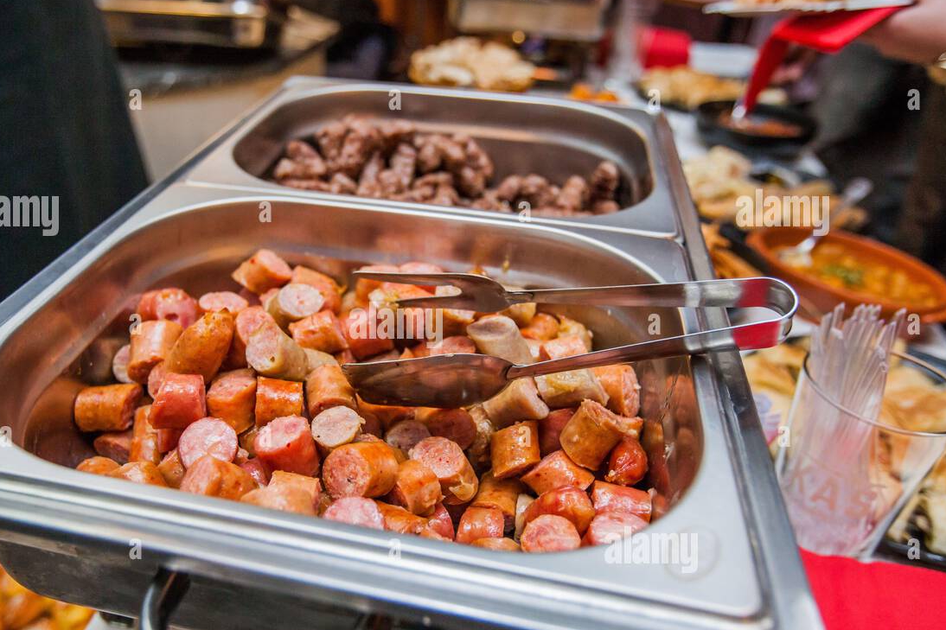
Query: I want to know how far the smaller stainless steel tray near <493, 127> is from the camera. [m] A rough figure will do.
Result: 0.63 meters
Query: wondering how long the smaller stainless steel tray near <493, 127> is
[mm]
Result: 366 millimeters
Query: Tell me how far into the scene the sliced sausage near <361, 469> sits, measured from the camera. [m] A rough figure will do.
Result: 0.34 meters
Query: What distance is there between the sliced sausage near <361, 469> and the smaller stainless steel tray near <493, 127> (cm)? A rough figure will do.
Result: 39 centimeters
